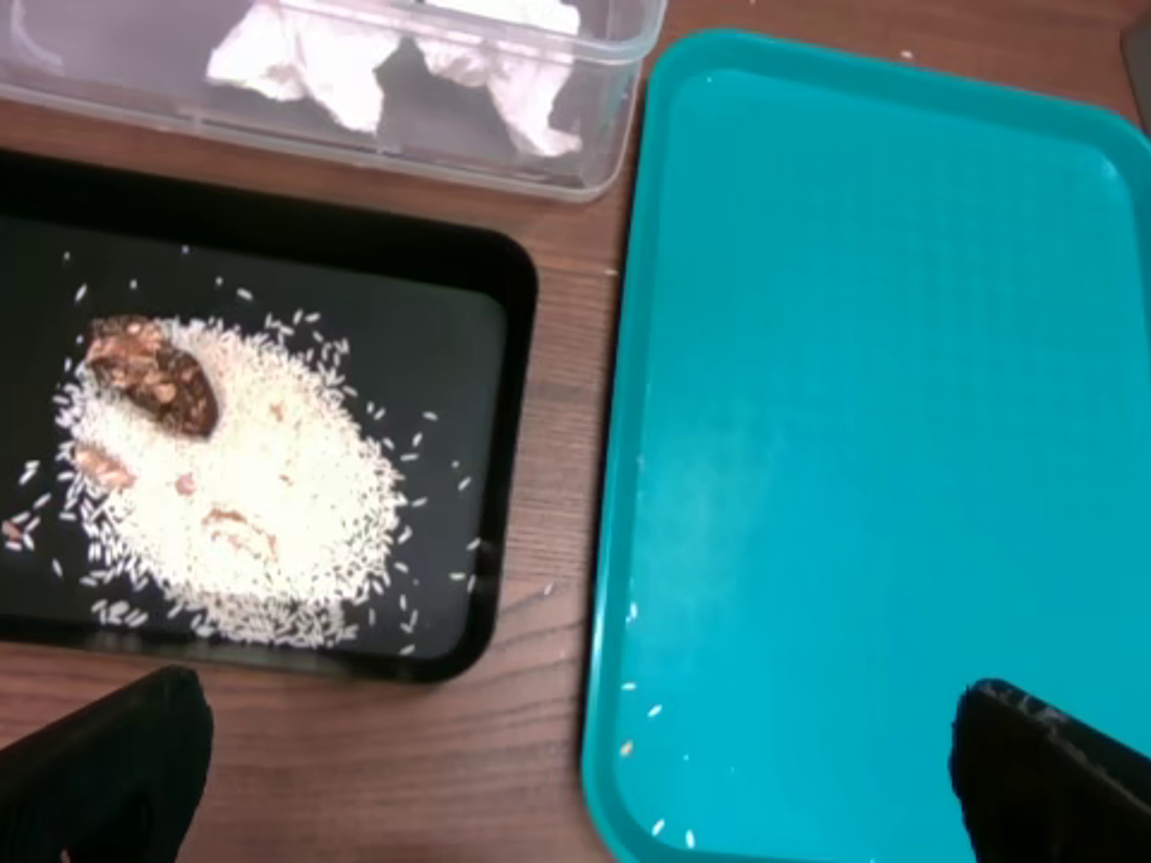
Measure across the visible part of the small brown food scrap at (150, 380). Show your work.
Physical size ≈ 2.6 cm
Edge pixels: (135, 403), (173, 347)
Size in the image = √((173 − 135)² + (403 − 347)²) = 68 px
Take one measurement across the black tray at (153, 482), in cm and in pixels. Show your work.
Physical size ≈ 18.6 cm
Edge pixels: (136, 651), (184, 183)
Size in the image = √((184 − 136)² + (651 − 183)²) = 470 px
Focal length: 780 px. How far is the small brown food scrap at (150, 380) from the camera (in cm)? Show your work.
Distance from the camera = focal length × physical size ÷ size in the image = 780 × 2.6 ÷ 68 = 29.8 cm
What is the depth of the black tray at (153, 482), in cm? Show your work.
Distance from the camera = focal length × physical size ÷ size in the image = 780 × 18.6 ÷ 470 = 30.9 cm
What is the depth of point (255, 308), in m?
0.341
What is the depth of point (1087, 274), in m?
0.423
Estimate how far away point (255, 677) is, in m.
0.302
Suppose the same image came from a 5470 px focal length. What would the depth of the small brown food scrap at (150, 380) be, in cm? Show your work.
Distance from the camera = focal length × physical size ÷ size in the image = 5470 × 2.6 ÷ 68 = 209.1 cm
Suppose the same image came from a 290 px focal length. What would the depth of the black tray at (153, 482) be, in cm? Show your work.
Distance from the camera = focal length × physical size ÷ size in the image = 290 × 18.6 ÷ 470 = 11.5 cm
